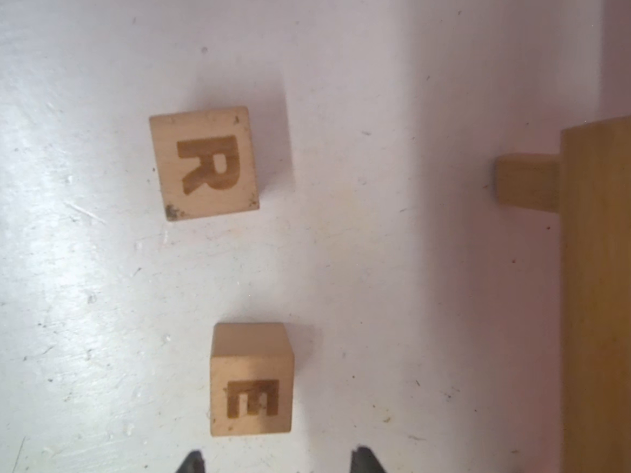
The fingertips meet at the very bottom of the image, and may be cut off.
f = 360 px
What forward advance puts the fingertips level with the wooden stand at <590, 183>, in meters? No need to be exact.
0.05 meters.

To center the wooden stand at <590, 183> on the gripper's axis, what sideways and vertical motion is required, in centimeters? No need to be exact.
Right 9 centimeters, up 6 centimeters.

